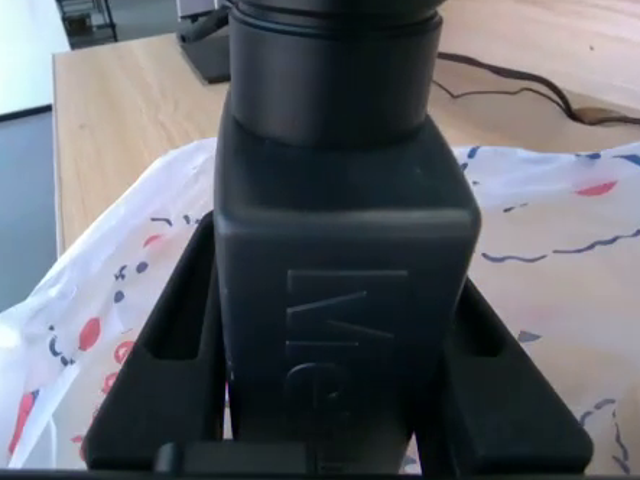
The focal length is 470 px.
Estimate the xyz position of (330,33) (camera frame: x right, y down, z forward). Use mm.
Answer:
(1, -26, 59)

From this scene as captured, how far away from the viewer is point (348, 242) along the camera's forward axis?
0.203 feet

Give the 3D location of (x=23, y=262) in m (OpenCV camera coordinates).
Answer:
(-1.098, 0.084, 1.664)

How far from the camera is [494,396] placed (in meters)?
0.077

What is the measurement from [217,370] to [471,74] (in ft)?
1.840

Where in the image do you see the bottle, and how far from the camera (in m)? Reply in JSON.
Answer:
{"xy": [335, 250], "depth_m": 0.062}

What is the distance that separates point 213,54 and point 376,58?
669 millimetres

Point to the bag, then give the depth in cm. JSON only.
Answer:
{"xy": [624, 250], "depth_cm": 16.8}

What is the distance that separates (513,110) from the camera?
0.473 metres

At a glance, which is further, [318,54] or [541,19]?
[541,19]

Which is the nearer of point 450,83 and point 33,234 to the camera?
point 450,83

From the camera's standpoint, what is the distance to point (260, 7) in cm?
5.9

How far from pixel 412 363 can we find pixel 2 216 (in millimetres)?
2324

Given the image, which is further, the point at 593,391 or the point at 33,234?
the point at 33,234

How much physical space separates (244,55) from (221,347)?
0.049m

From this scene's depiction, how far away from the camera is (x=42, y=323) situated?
0.453 ft

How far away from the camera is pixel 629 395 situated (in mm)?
186

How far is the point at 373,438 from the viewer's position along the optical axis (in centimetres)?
9.0

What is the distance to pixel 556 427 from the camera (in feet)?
0.241
